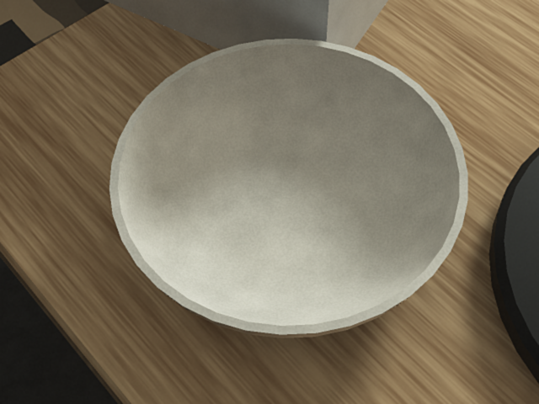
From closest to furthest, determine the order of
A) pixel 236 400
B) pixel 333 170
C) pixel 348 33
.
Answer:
pixel 236 400, pixel 333 170, pixel 348 33

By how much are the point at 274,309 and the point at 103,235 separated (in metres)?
0.077

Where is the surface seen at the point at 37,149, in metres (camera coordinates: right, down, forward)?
(-0.097, -0.022, 0.325)

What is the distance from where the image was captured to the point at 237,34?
0.338m

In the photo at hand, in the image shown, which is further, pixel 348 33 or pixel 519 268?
pixel 348 33

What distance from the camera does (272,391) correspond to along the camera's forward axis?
26.7 cm

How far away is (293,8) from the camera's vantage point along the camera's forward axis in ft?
1.007

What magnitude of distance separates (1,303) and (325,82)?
0.762m

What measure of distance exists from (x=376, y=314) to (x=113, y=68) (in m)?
0.176

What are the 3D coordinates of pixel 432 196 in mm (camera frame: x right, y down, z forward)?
(60, -2, 287)

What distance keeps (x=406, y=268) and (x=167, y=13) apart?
0.544 feet

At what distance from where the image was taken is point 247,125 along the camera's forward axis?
319 millimetres

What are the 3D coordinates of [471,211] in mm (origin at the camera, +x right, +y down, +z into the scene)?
(79, 4, 304)

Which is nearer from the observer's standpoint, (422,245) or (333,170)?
(422,245)

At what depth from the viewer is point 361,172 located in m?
0.310

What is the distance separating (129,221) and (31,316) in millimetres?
736

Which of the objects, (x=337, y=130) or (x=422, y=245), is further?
(x=337, y=130)

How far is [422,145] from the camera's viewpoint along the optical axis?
0.296 meters

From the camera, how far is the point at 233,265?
289 millimetres

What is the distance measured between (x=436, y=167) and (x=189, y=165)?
0.315ft

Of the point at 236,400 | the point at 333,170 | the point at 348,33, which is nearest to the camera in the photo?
the point at 236,400

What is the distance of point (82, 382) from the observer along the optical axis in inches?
35.73

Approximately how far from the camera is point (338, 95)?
1.034 ft
